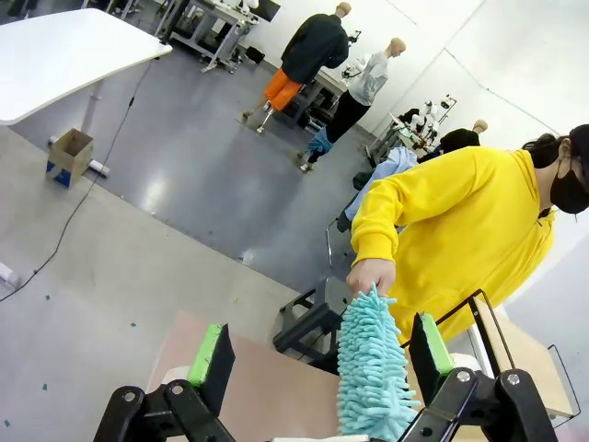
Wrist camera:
Question: Which is at a greater distance from the camera, the spot at pixel column 545, row 106 or the spot at pixel column 186, row 196?
Answer: the spot at pixel column 545, row 106

Question: What's the camera depth reading for the spot at pixel column 162, row 120?
Answer: about 2.65 m

Question: How far back from the lens is the spot at pixel column 225, row 130?
Answer: about 3.16 m

Question: Of the spot at pixel column 387, row 52 and the spot at pixel column 142, row 350, which has the smaller depth?
Answer: the spot at pixel column 142, row 350

Question: What is the depth value of the spot at pixel column 287, row 244?
Answer: about 2.47 m

